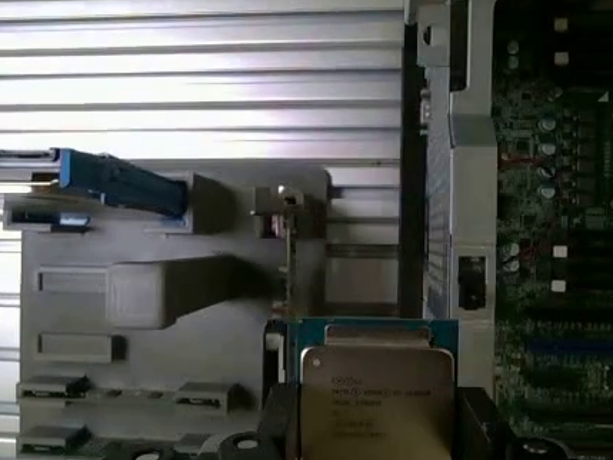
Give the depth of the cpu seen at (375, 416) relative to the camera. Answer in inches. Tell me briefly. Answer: 5.5 inches, roughly.
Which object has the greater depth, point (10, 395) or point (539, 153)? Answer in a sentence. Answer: It's point (10, 395).
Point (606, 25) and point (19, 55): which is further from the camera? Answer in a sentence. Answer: Point (19, 55) is deeper.
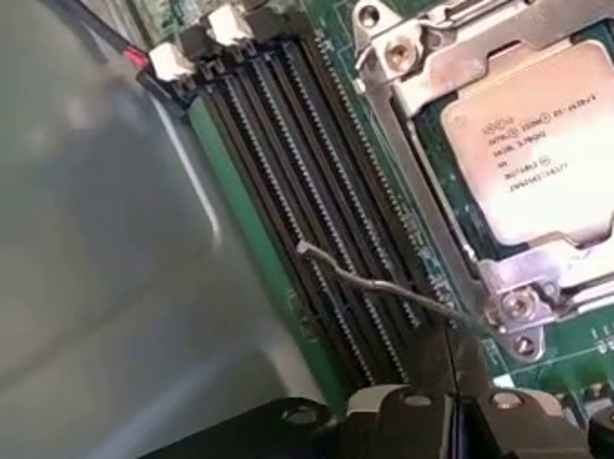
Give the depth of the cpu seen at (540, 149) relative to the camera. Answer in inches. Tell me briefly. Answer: 6.5 inches, roughly.
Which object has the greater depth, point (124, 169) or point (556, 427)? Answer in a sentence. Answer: It's point (124, 169).
